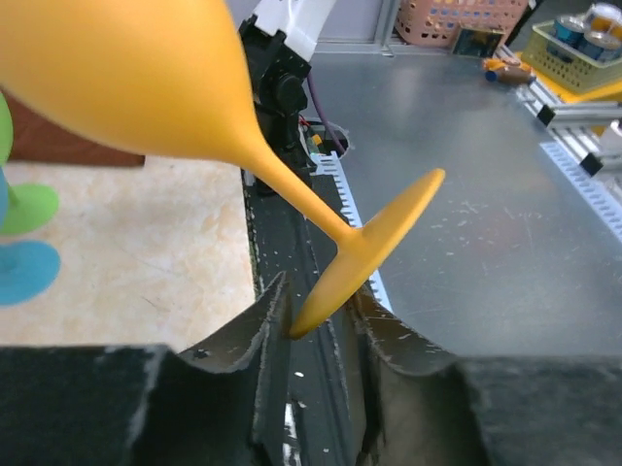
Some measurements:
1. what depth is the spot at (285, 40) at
0.38 m
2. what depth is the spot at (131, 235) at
0.41 m
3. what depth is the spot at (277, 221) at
0.44 m
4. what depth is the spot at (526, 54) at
1.01 m
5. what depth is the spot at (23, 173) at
0.44 m
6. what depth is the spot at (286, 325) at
0.11 m
